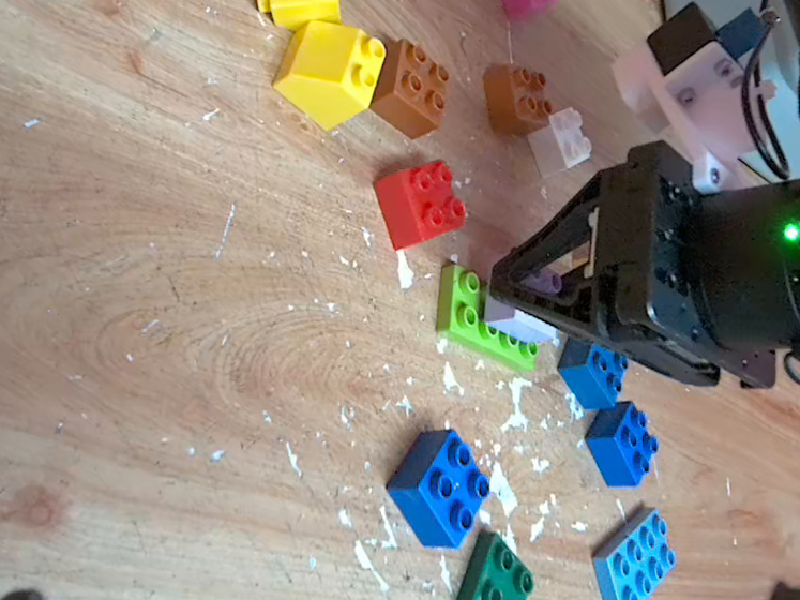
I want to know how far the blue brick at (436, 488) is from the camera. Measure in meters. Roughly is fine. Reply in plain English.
Looking through the camera, the blue brick at (436, 488) is about 0.29 m away.
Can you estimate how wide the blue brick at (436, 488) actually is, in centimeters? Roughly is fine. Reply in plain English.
From the image, the width of the blue brick at (436, 488) is estimated at 4 cm.
